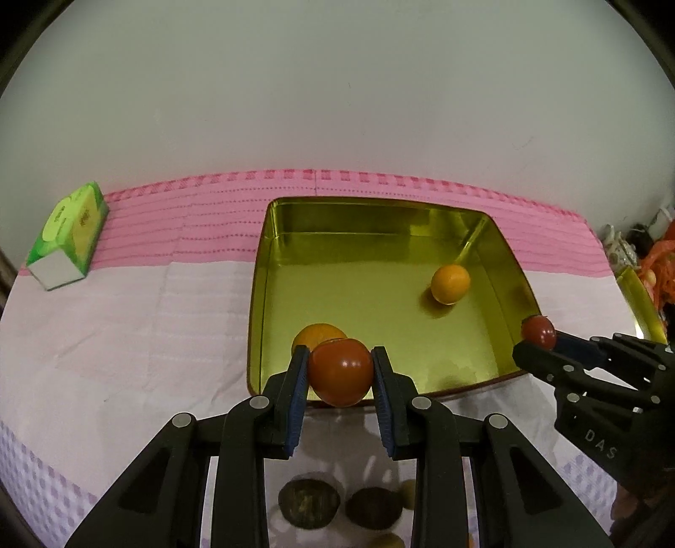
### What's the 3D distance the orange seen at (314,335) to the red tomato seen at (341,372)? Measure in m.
Just about 0.076 meters.

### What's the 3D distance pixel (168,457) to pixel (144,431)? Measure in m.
Just about 0.155 meters.

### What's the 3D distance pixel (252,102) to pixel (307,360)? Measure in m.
Just about 0.306 meters.

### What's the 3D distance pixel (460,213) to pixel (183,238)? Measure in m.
Just about 0.309 meters.

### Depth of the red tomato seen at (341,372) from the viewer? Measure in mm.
The camera is 101 millimeters from the red tomato seen at (341,372).

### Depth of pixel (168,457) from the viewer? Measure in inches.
Depth: 2.0 inches.

